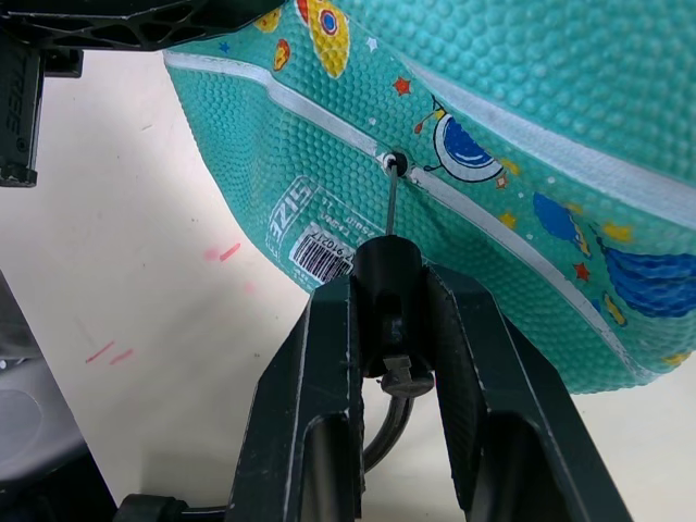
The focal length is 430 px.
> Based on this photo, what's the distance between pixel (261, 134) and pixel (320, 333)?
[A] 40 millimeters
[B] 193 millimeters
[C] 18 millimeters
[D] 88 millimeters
D
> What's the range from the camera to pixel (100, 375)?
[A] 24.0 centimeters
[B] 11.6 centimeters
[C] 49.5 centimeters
A
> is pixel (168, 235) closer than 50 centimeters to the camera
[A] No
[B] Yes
B
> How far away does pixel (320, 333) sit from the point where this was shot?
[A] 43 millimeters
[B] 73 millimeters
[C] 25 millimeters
B
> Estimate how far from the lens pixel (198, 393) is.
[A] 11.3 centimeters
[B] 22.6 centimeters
B
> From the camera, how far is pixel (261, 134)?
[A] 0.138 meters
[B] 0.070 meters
A
